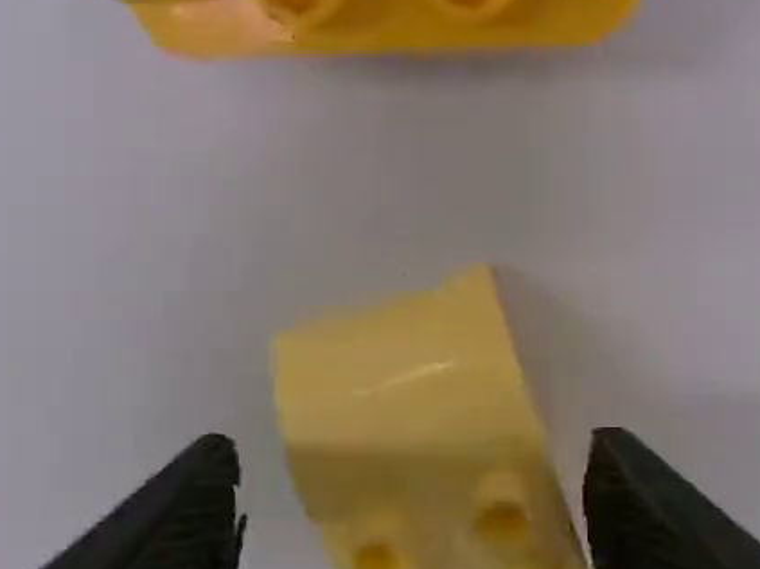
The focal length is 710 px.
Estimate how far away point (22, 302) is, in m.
0.101
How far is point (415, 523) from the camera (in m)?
0.084
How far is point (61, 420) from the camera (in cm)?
10.7
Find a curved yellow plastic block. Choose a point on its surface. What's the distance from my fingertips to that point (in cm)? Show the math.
Where the fingertips would meet: pixel (417, 471), depth ≈ 9.5 cm
Curved yellow plastic block: pixel (412, 428), depth ≈ 8.2 cm
Ahead = object depth - fingertip depth = 8.2 - 9.5 = -1.3 cm
Right of the fingertips ≈ -0.1 cm
Down from the fingertips ≈ -1.0 cm
Distance = √(ahead² + right² + down²) = √((-1.3)² + (-0.1)² + (-1.0)²) = 1.6 cm
